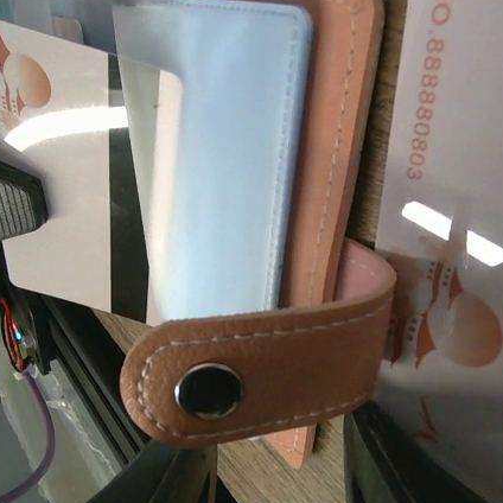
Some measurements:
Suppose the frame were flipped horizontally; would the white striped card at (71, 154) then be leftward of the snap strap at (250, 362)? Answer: no
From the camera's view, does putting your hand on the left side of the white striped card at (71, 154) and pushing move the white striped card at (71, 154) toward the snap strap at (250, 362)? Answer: yes
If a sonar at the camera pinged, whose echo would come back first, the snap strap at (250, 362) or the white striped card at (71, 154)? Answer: the snap strap
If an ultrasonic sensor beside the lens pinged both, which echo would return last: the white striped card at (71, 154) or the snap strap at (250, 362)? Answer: the white striped card
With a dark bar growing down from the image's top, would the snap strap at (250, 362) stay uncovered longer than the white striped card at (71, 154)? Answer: yes
